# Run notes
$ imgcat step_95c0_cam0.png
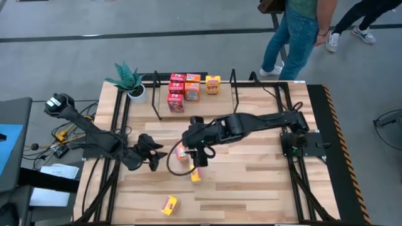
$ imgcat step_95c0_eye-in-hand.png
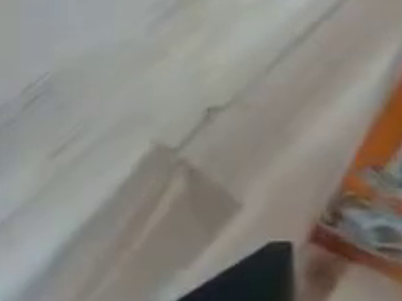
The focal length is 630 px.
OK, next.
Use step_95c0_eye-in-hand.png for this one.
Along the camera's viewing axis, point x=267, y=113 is 10 inches out.
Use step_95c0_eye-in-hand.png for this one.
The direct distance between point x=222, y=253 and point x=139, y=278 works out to 1 inch.
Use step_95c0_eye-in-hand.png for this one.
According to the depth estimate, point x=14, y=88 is 9 inches from the camera.
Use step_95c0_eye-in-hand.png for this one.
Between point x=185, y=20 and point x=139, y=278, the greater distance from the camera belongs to point x=185, y=20.
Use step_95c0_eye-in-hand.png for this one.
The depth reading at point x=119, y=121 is 9 inches.
